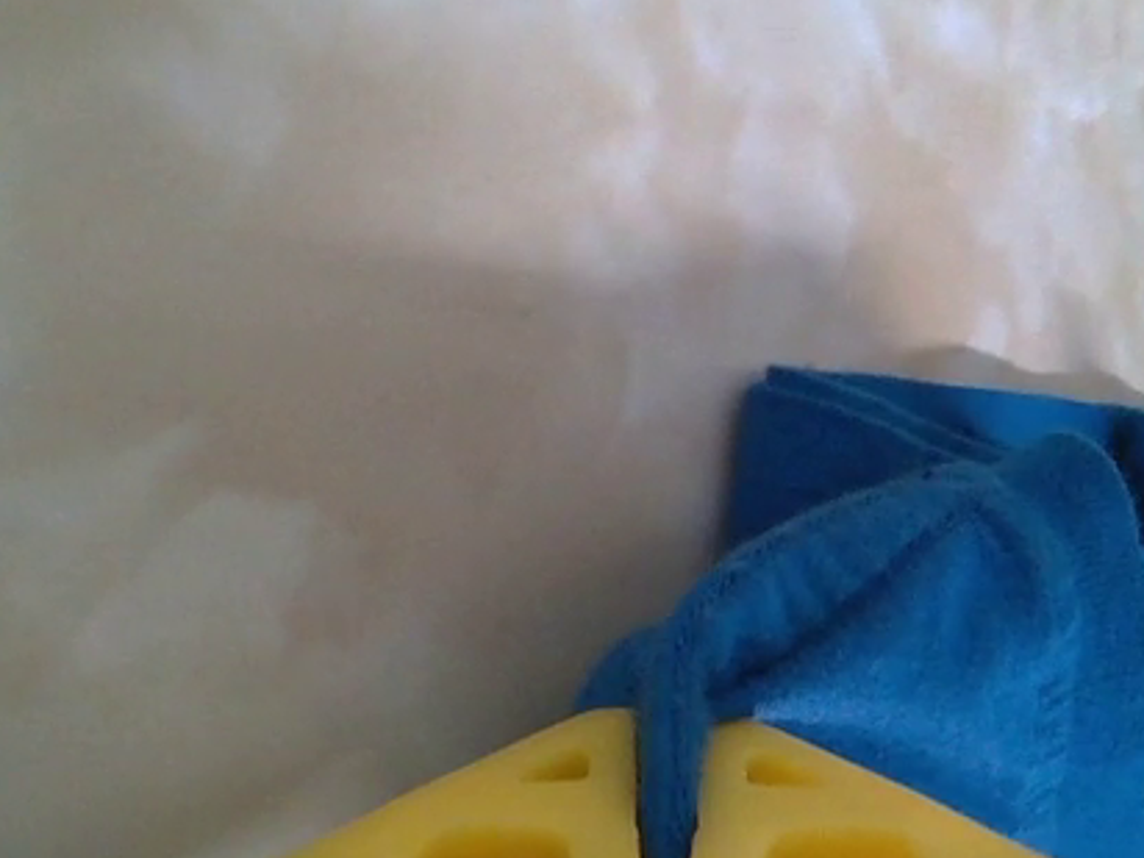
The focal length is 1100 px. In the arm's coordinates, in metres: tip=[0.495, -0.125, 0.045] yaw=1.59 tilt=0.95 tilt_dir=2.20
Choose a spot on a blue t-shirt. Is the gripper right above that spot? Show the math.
Blue t-shirt: at (1009, 626)
Where the gripper would land: (471, 721)
Offset right in the image ≈ 0.040 m
Offset up in the image ≈ 0.009 m
Image right, in the arm's axes = (cos(yaw), sin(yaw)) = (cos(1.59), sin(1.59)) = (-0.019, 1.000)
Image up, in the arm's axes = (-sin(yaw), cos(yaw)) = (-1.000, -0.019)
Move = offset right × image right + offset up × image up = 0.040 × (-0.019, 1.000) + 0.009 × (-1.000, -0.019) = (-0.010, 0.040) m
Goal = tip + move = (0.495, -0.125) + (-0.010, 0.040) = (0.485, -0.085) m
Length of the move = √((-0.010)² + 0.040²) = 0.041 m
Lined up (within 0.02 m)? 0.041 ≥ 0.02, so no
